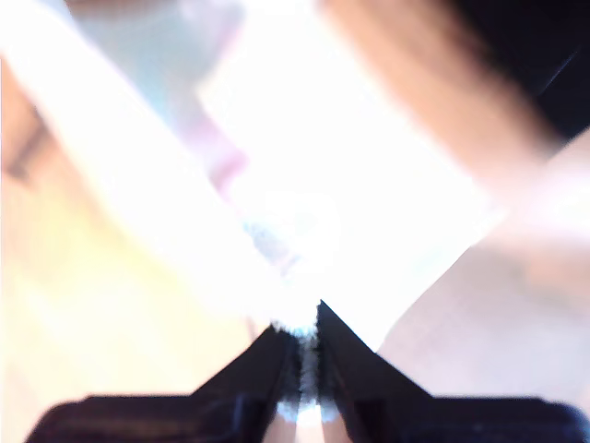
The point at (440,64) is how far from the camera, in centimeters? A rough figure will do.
That's 27 cm.
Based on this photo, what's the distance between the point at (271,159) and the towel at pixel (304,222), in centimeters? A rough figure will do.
It's about 4 cm.
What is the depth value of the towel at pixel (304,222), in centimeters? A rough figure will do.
About 25 cm.
